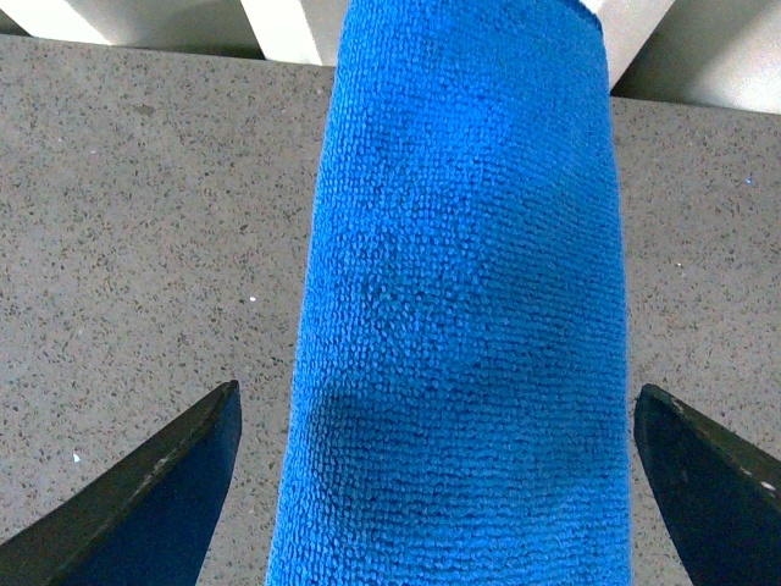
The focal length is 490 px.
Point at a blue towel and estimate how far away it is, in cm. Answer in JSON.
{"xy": [457, 457], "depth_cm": 10.0}
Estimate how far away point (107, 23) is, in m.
0.31
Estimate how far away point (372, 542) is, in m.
0.09
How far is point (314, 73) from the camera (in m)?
0.30
